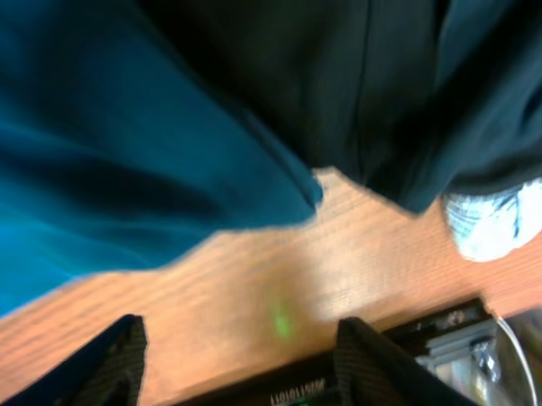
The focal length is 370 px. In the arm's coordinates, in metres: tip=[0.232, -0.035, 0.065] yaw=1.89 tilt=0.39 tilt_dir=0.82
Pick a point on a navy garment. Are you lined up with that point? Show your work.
Navy garment: at (70, 162)
Where the gripper would land: (208, 183)
Gap right in the image ~ -0.047 m
Gap up in the image ~ 0.010 m
Image right, in the arm's axes = (cos(yaw), sin(yaw)) = (cos(1.89), sin(1.89)) = (-0.314, 0.949)
Image up, in the arm's axes = (-sin(yaw), cos(yaw)) = (-0.949, -0.314)
Move = gap right * image right + gap up * image up = -0.047 * (-0.314, 0.949) + 0.010 * (-0.949, -0.314) = (0.005, -0.048) m
Target = tip + move = (0.232, -0.035) + (0.005, -0.048) = (0.237, -0.083) m
Distance to move = sqrt(0.005**2 + (-0.048)**2) = 0.048 m
Lined up (within 0.02 m)? 0.048 >= 0.02, so no
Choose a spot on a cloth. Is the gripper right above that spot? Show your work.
Cloth: at (497, 221)
Where the gripper would land: (208, 183)
Gap right in the image ~ 0.130 m
Gap up in the image ~ -0.031 m
Image right, in the arm's axes = (cos(yaw), sin(yaw)) = (cos(1.89), sin(1.89)) = (-0.314, 0.949)
Image up, in the arm's axes = (-sin(yaw), cos(yaw)) = (-0.949, -0.314)
Move = gap right * image right + gap up * image up = 0.130 * (-0.314, 0.949) + (-0.031) * (-0.949, -0.314) = (-0.011, 0.133) m
Target = tip + move = (0.232, -0.035) + (-0.011, 0.133) = (0.221, 0.098) m
Distance to move = sqrt((-0.011)**2 + 0.133**2) = 0.133 m
Lined up (within 0.02 m)? 0.133 >= 0.02, so no
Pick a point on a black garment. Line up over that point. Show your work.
Black garment: at (435, 95)
Where the gripper would land: (208, 183)
Gap right in the image ~ 0.074 m
Gap up in the image ~ 0.035 m
Image right, in the arm's axes = (cos(yaw), sin(yaw)) = (cos(1.89), sin(1.89)) = (-0.314, 0.949)
Image up, in the arm's axes = (-sin(yaw), cos(yaw)) = (-0.949, -0.314)
Move = gap right * image right + gap up * image up = 0.074 * (-0.314, 0.949) + 0.035 * (-0.949, -0.314) = (-0.056, 0.059) m
Target = tip + move = (0.232, -0.035) + (-0.056, 0.059) = (0.176, 0.024) m
Distance to move = sqrt((-0.056)**2 + 0.059**2) = 0.081 m
Lined up before moving (within 0.02 m)? 0.081 >= 0.02, so no
